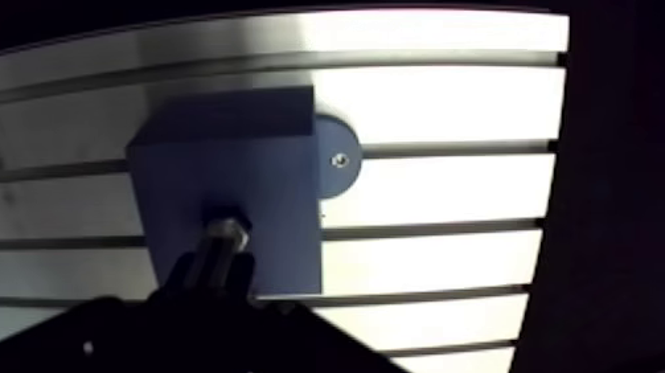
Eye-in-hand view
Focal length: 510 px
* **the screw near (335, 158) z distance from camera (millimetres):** 255
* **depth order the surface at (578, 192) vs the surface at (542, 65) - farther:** surface at (578, 192)
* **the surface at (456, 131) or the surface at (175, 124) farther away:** surface at (456, 131)
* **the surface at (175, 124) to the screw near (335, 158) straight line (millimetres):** 84
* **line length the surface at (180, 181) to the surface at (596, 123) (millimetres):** 1353
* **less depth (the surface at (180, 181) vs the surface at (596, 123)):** surface at (180, 181)
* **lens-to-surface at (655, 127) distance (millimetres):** 1277
